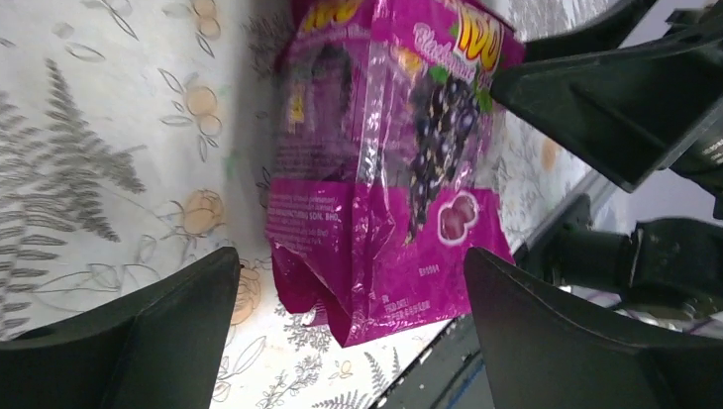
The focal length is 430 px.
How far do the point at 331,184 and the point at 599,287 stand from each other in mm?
379

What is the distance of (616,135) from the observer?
7.57 inches

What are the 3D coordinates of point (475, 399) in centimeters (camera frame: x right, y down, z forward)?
(9.6, 16.3, 35.7)

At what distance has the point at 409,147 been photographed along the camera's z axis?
0.16 m

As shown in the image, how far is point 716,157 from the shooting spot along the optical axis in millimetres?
219

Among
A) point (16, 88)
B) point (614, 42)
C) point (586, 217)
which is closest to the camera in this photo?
point (16, 88)

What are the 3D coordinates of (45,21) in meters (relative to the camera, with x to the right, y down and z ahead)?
(-0.096, -0.056, 0.127)

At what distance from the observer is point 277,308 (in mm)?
202

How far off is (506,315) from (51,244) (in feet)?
0.45

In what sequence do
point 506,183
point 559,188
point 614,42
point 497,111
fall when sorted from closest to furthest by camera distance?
1. point 497,111
2. point 614,42
3. point 506,183
4. point 559,188

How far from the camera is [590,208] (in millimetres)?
530

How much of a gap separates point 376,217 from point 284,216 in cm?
3.3

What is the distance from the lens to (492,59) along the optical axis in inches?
7.87

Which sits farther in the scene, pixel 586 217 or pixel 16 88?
pixel 586 217

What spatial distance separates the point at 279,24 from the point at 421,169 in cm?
9.1

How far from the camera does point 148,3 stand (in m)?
0.15

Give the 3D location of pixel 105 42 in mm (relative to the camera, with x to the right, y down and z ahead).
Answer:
(-85, -54, 139)

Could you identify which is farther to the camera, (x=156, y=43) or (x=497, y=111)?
(x=497, y=111)

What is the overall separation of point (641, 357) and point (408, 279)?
0.12 m

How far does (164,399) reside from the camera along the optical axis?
0.09 m

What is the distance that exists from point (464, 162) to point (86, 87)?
15.3 cm

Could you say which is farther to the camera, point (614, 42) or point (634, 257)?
point (634, 257)

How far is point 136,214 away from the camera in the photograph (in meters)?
0.15
